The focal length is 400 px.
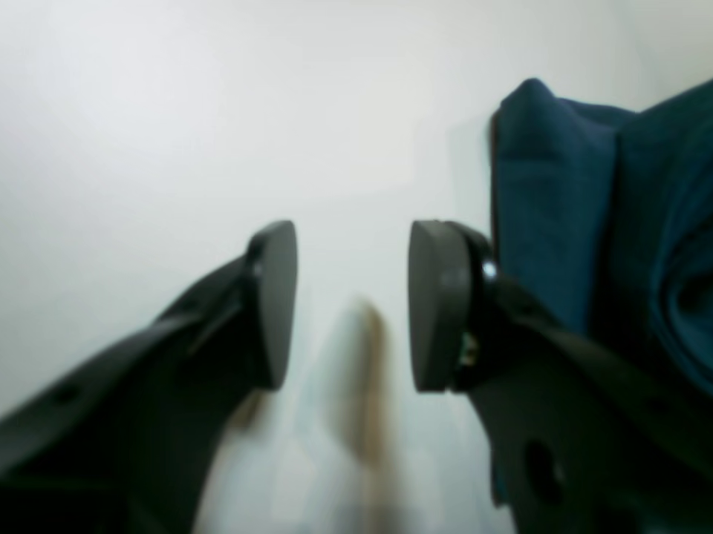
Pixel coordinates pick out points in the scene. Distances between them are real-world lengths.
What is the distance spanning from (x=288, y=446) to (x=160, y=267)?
0.07m

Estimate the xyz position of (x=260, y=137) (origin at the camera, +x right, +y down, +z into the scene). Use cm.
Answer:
(-3.0, -4.1, 12.9)

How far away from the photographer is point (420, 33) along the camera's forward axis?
0.527 feet

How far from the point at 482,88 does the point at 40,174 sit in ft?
0.54

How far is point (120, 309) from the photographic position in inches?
4.22

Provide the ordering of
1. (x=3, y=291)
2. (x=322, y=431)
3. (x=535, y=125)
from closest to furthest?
(x=3, y=291) < (x=322, y=431) < (x=535, y=125)

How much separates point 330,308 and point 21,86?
103 millimetres

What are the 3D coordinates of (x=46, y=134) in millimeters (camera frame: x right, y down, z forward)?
(-79, -34, 103)

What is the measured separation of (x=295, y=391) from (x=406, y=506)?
0.203ft

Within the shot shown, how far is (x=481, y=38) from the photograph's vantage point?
177 millimetres

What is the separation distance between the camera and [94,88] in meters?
0.11

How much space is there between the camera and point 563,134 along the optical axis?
7.07 inches

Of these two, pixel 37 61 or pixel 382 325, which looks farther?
pixel 382 325

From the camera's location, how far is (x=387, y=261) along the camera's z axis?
0.485 ft

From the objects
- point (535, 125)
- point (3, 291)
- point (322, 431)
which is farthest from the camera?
point (535, 125)

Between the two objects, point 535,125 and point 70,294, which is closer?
point 70,294

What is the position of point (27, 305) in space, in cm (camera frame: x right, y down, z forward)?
(-8.0, 0.9, 9.7)

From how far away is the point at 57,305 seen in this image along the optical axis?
10.0 centimetres

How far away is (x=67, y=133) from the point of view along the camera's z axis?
10.5cm

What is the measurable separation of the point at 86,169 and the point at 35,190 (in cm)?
1.3

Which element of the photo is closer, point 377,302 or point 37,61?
point 37,61

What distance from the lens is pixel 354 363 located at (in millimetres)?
139
